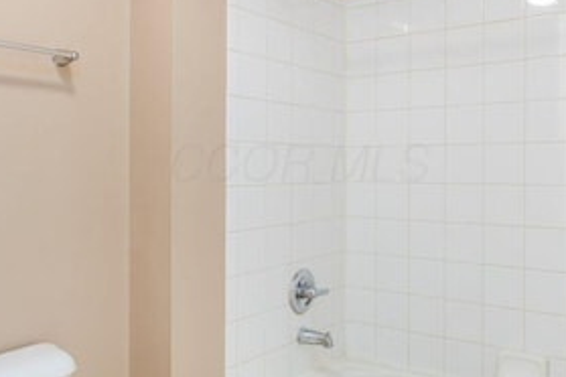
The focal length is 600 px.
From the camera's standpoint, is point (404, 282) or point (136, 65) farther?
point (404, 282)

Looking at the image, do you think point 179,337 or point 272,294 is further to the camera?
point 272,294

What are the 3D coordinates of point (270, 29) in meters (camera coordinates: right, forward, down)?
(-0.05, 2.33, -0.63)

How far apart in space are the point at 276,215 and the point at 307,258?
0.94ft

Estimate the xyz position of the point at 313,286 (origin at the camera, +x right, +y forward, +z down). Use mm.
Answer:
(131, 2549, 411)

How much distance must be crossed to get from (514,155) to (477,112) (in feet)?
0.74

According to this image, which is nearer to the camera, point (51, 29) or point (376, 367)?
point (51, 29)

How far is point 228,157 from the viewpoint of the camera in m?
2.14

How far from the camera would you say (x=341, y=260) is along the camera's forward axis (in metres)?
2.78

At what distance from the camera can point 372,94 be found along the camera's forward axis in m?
2.69

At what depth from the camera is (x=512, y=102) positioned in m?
2.32

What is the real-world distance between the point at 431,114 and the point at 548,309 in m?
0.89

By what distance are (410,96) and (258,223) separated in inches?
34.9

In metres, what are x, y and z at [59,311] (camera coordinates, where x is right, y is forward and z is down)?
(-0.68, 1.88, 0.37)

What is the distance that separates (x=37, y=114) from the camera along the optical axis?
1800mm

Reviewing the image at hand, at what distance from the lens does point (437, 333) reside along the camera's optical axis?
2538mm

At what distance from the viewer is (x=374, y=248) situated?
8.90 ft

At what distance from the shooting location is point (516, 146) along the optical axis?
2.32 meters

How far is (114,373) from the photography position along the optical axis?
2.05m

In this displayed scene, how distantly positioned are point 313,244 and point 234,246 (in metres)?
0.50

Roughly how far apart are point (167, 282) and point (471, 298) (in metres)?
1.24
